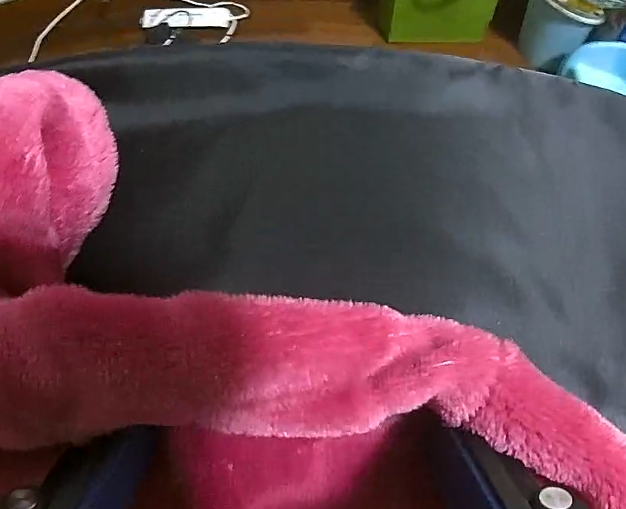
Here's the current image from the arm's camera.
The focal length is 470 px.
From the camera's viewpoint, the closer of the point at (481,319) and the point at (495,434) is the point at (495,434).
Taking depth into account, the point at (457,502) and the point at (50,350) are 88mm apart.
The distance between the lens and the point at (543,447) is 82mm.
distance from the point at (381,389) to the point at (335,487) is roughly 36mm
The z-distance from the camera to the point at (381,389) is 86mm.
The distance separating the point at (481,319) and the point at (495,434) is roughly 60mm.
